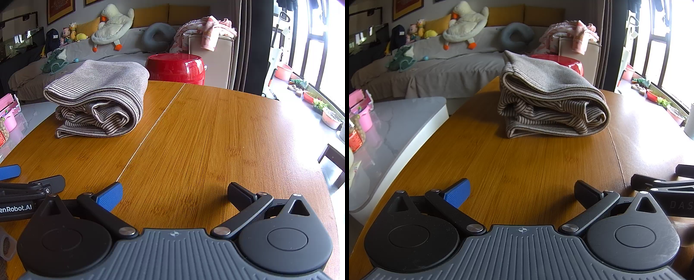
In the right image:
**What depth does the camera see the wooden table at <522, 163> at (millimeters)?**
The wooden table at <522, 163> sits about 186 mm away.

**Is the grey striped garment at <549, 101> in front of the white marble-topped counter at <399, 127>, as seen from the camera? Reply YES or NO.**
YES

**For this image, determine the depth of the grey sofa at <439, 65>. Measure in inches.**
Looks like 42.2 in.

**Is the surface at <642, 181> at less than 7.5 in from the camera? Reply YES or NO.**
YES

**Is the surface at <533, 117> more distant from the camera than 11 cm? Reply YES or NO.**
YES

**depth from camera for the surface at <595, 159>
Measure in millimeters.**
Roughly 194 mm.

